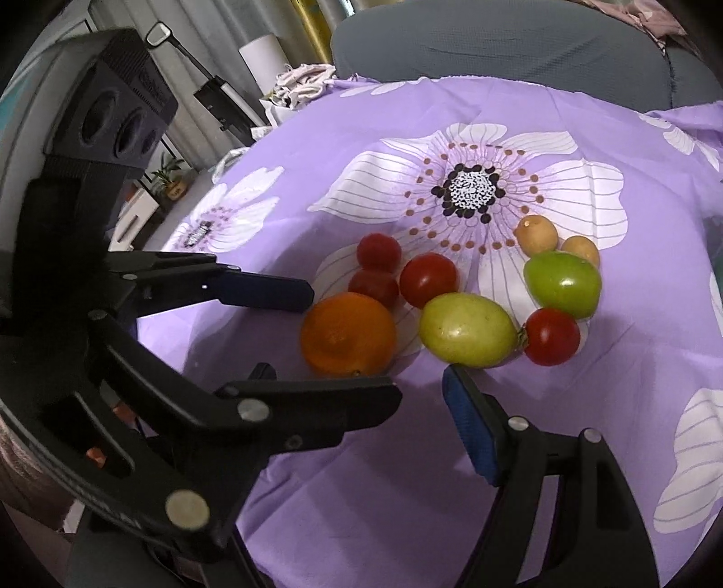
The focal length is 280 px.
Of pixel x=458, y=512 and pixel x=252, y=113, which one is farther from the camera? Pixel x=252, y=113
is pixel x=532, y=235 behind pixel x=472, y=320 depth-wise Yes
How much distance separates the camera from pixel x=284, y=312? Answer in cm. 16.3 centimetres
